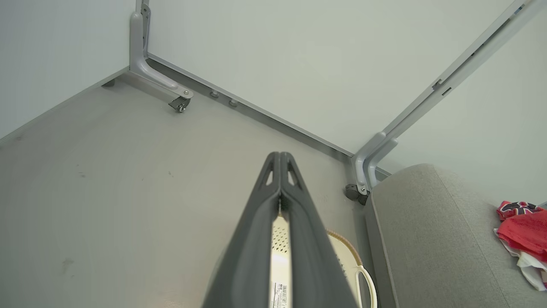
### distance from camera to the spot at (113, 25)? (in meters)
Around 0.517 m

### Checking: how far is the spot at (348, 52) from my camera right now? (in meters)
Around 0.676 m

### Which has more distance from the camera: the spot at (103, 73) or the spot at (60, 160)?
The spot at (103, 73)

### How much distance separates the camera from the spot at (231, 199)? (in meters)
Around 0.618 m

### camera to the spot at (214, 207) distance pls
(in meters)
Around 0.578 m

### Find the distance between the spot at (214, 207) and the spot at (231, 199). (in meters)
Around 0.058 m

